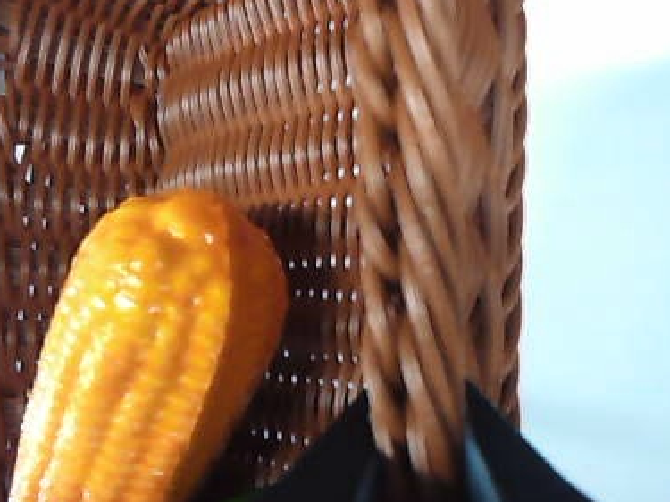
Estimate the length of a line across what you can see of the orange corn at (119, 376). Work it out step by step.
Physical size ~ 4.7 cm
Edge pixels: (43, 349), (238, 418)
Size in the image = sqrt((238 - 43)**2 + (418 - 349)**2) = 207 px
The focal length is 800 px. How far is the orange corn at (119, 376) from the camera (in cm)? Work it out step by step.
Depth = focal length * physical size / size in the image = 800 * 4.7 / 207 = 18.2 cm
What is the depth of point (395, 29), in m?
0.112
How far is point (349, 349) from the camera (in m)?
0.199
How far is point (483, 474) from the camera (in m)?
0.099
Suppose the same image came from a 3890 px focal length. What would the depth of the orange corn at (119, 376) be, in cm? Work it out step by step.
Depth = focal length * physical size / size in the image = 3890 * 4.7 / 207 = 88.3 cm
